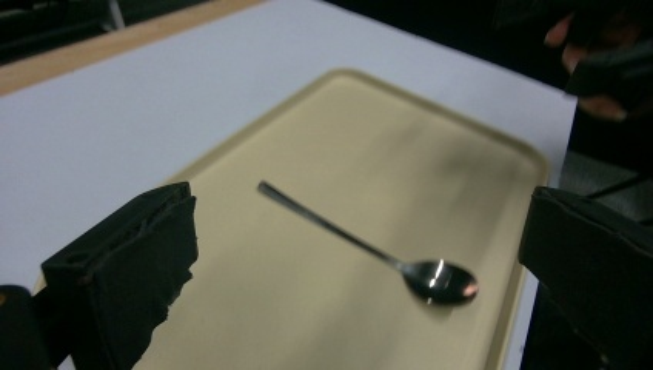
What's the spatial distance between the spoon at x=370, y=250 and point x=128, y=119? Roughly 267 millimetres
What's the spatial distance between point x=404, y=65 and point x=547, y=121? Roughly 197 millimetres
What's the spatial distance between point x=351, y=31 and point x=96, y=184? Roughly 423 millimetres
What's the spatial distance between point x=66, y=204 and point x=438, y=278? Roughly 284 millimetres
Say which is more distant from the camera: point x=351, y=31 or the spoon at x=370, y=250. Point x=351, y=31
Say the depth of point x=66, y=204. Roughly 255 millimetres
